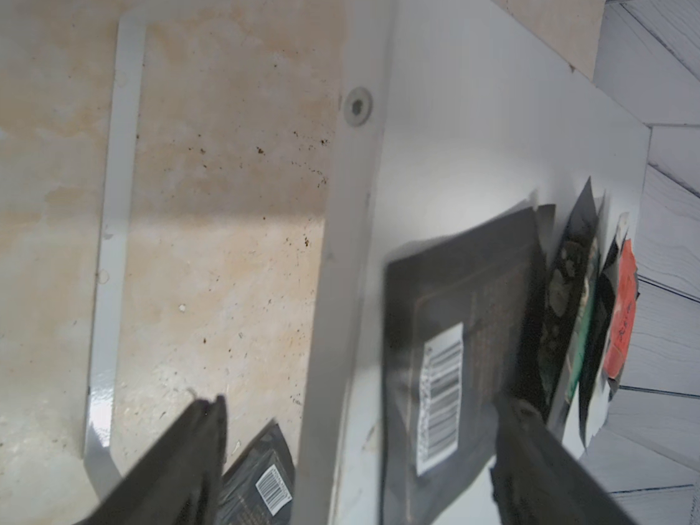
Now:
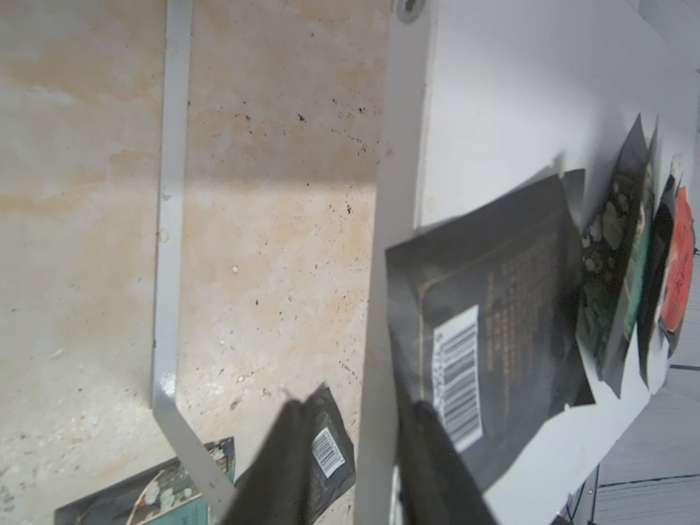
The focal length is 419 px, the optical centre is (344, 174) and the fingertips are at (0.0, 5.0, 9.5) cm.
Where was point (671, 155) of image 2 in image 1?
[617, 216]
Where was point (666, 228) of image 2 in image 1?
[607, 294]
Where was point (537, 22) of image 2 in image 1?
[488, 111]
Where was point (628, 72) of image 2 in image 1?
[578, 143]
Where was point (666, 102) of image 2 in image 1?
[613, 163]
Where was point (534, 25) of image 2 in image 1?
[486, 115]
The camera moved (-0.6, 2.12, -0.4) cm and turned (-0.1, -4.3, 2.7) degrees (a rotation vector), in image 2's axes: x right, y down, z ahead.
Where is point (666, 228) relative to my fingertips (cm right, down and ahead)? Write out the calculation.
Same point in image 1: (607, 294)
Lens distortion: small, but non-square pixels can throw off triangulation
Estimated depth: about 17.0 cm
Right of the camera: about 13.0 cm
Down from the camera: about 2.0 cm
Offset = (right, down, depth) - fingertips = (13.0, 2.0, 17.0) - (0.0, 5.0, 9.5) = (13.0, -3.0, 7.5) cm
Between the fingers? no
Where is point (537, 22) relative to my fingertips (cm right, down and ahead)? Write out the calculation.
Same point in image 1: (488, 111)
Lens distortion: small
With the camera's turn undone = (488, 111) rotated by (0.1, 4.3, -2.7) degrees = (521, 101)
Parallax in y = 101 - 22 = 79 px
Pixels from centre = 101 - 174 = -73 px
Depth = (focal length * move down - pixels from centre * move ahead) / parallax = (419 * 2.12 - (-73) * (-0.4)) / 79 = (888.28 - 29.2) / 79 = 859.08 / 79 = 10.9 cm
Right of the camera: about 5.0 cm
Down from the camera: about -3.7 cm
Offset = (right, down, depth) - fingertips = (5.0, -3.7, 10.9) - (0.0, 5.0, 9.5) = (5.0, -8.7, 1.4) cm
Between the fingers? no
